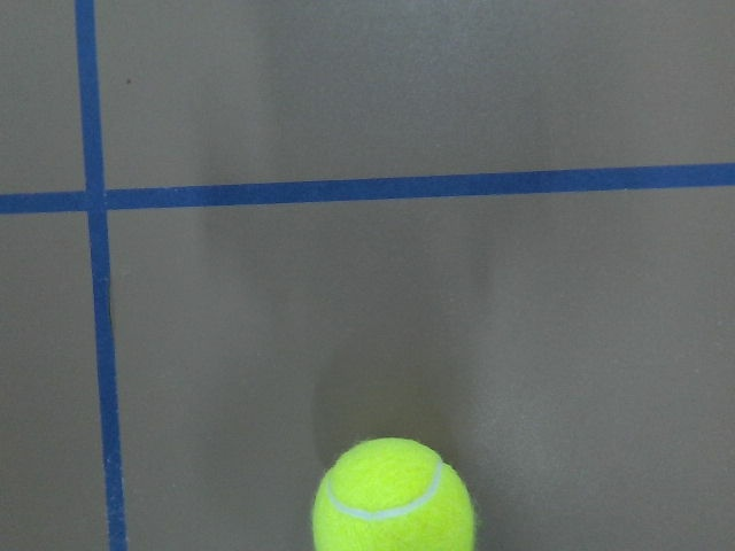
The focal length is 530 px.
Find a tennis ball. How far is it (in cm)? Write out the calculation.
Position in the image: (388, 496)
Opposite edges: (317, 494), (467, 494)
Span in the image = 467 - 317 = 150 px
Real span ≈ 6.4 cm
Depth = focal length * real span / span in the image = 530 * 6.4 / 150 = 22.6 cm
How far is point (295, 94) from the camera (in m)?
0.25
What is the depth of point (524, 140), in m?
0.24
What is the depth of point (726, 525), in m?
0.25
